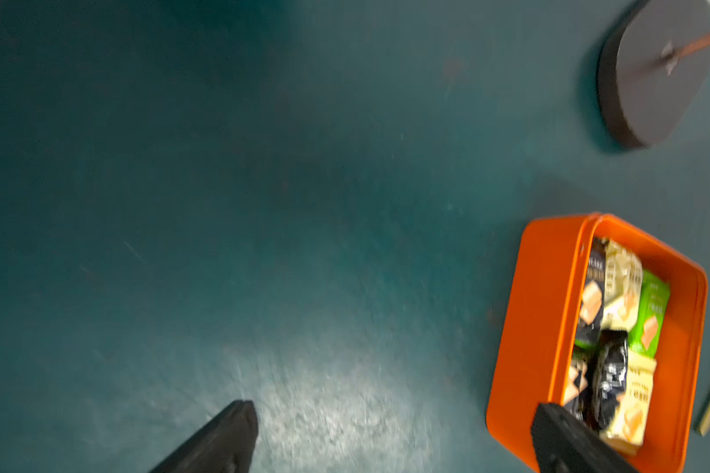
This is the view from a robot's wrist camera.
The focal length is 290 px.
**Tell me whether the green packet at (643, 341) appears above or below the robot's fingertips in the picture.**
above

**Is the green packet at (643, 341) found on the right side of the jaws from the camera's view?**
yes

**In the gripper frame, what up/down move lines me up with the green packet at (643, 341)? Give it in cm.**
10.7 down

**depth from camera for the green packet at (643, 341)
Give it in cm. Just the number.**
28.0

